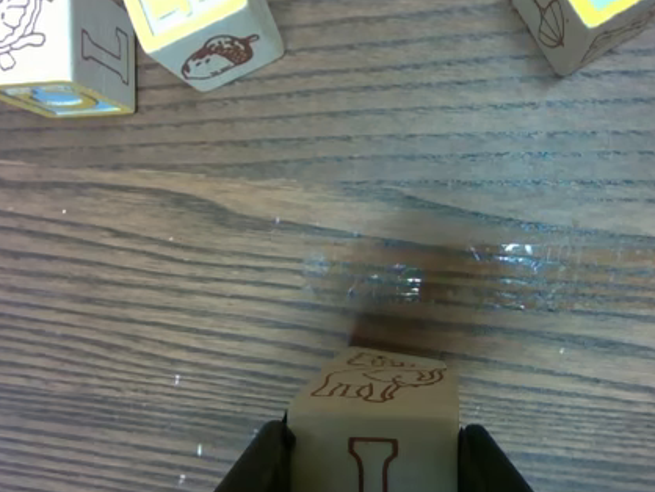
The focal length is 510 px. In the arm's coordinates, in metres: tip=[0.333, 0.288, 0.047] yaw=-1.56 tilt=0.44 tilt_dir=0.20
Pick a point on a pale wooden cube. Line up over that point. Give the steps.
Pale wooden cube: at (373, 417)
Where the gripper would land: (390, 452)
Gap right in the picture ≈ -0.002 m
Gap up in the picture ≈ 0.010 m
Picture right, in the arm's axes = (cos(yaw), sin(yaw)) = (cos(-1.56), sin(-1.56)) = (0.011, -1.000)
Picture up, in the arm's axes = (-sin(yaw), cos(yaw)) = (1.000, 0.011)
Move = gap right × picture right + gap up × picture up = -0.002 × (0.011, -1.000) + 0.010 × (1.000, 0.011) = (0.010, 0.002) m
New position = tip + move = (0.333, 0.288) + (0.010, 0.002) = (0.343, 0.290) m
Length of the move = √(0.010² + 0.002²) = 0.010 m
Already lined up (within 0.02 m)? 0.010 < 0.02, so yes
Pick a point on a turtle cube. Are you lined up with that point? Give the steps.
Turtle cube: at (49, 50)
Where the gripper would land: (390, 452)
Gap right in the picture ≈ -0.093 m
Gap up in the picture ≈ 0.091 m
Picture right, in the arm's axes = (cos(yaw), sin(yaw)) = (cos(-1.56), sin(-1.56)) = (0.011, -1.000)
Picture up, in the arm's axes = (-sin(yaw), cos(yaw)) = (1.000, 0.011)
Move = gap right × picture right + gap up × picture up = -0.093 × (0.011, -1.000) + 0.091 × (1.000, 0.011) = (0.090, 0.094) m
New position = tip + move = (0.333, 0.288) + (0.090, 0.094) = (0.423, 0.382) m
Length of the move = √(0.090² + 0.094²) = 0.130 m
Lined up (within 0.02 m)? 0.130 ≥ 0.02, so no
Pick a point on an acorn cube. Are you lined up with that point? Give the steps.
Acorn cube: at (201, 35)
Where the gripper would land: (390, 452)
Gap right in the picture ≈ -0.052 m
Gap up in the picture ≈ 0.094 m
Picture right, in the arm's axes = (cos(yaw), sin(yaw)) = (cos(-1.56), sin(-1.56)) = (0.011, -1.000)
Picture up, in the arm's axes = (-sin(yaw), cos(yaw)) = (1.000, 0.011)
Move = gap right × picture right + gap up × picture up = -0.052 × (0.011, -1.000) + 0.094 × (1.000, 0.011) = (0.093, 0.053) m
New position = tip + move = (0.333, 0.288) + (0.093, 0.053) = (0.426, 0.341) m
Length of the move = √(0.093² + 0.053²) = 0.107 m
Lined up (within 0.02 m)? 0.107 ≥ 0.02, so no
